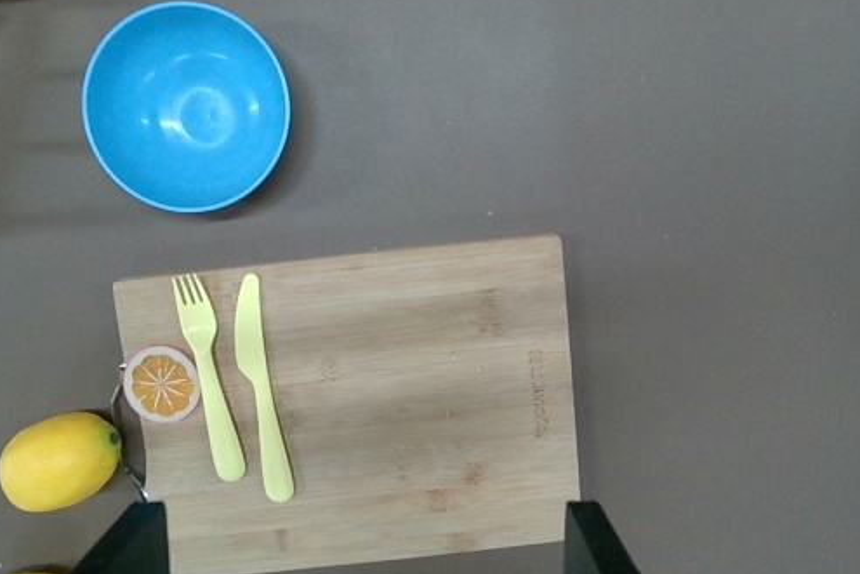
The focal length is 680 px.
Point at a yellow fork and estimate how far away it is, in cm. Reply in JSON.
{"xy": [211, 383], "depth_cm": 49.2}
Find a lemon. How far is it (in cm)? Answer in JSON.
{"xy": [59, 461], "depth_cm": 46.0}
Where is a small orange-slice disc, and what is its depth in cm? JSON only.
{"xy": [164, 383], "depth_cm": 49.3}
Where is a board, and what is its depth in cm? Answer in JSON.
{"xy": [407, 395], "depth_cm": 50.2}
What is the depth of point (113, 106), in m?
0.45
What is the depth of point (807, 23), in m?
0.49
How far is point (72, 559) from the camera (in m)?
0.53
